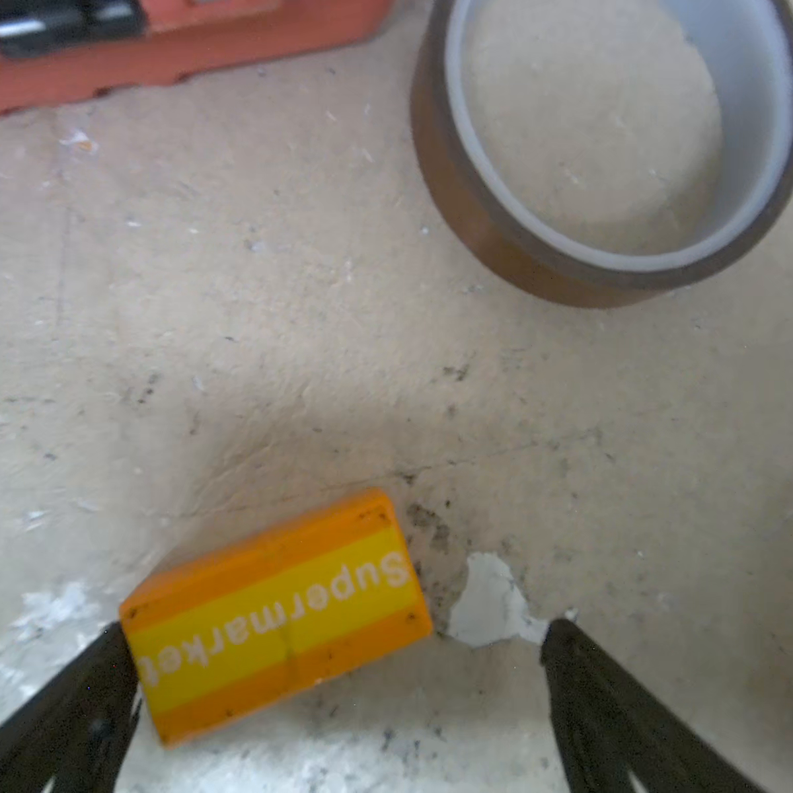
delta to the orange block (gripper frame): Left 1.4 centimeters / up 1.3 centimeters / back 0.4 centimeters
